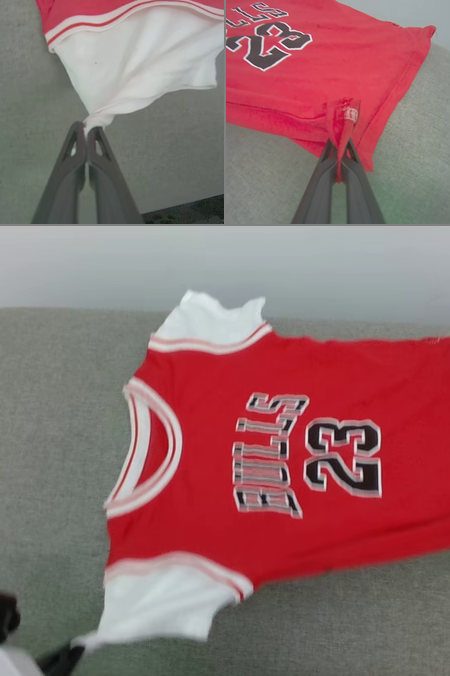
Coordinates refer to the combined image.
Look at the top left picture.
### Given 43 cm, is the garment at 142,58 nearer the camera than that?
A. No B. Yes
B

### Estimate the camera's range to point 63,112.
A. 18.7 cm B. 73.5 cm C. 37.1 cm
A

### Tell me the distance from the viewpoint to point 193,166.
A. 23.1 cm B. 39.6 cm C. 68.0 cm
A

